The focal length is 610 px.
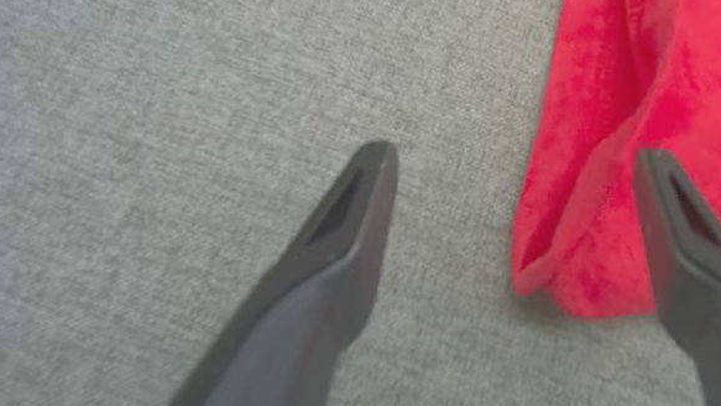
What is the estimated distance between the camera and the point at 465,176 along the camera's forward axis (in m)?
0.130

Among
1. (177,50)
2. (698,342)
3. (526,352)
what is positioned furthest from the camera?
(177,50)

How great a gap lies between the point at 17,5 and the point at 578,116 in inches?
4.96

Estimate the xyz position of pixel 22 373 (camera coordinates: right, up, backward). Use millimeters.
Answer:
(-58, -29, -122)

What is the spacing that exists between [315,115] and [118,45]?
4.5cm

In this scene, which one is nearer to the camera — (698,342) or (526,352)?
(698,342)

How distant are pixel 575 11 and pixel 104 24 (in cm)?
11.0

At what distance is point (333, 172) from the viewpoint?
0.430 ft

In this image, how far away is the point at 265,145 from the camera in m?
0.133

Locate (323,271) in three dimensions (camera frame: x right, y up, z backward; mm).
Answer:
(-4, -9, -82)

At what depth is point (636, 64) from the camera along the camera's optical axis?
0.435 ft

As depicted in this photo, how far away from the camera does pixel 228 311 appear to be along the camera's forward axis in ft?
0.407

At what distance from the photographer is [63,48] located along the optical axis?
0.460 feet

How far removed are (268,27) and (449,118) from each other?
0.046 meters

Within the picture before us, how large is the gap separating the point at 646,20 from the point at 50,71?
0.133 metres

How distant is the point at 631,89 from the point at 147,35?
0.110 m

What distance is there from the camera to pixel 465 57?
140 mm

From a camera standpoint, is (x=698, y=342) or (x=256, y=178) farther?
(x=256, y=178)

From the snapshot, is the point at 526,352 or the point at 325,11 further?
the point at 325,11

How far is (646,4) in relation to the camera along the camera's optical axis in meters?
0.134

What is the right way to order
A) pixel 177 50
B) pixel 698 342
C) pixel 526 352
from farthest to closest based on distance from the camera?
pixel 177 50
pixel 526 352
pixel 698 342

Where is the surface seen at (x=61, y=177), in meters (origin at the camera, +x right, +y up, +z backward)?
(-0.057, 0.006, -0.131)

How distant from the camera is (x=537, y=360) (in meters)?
0.119
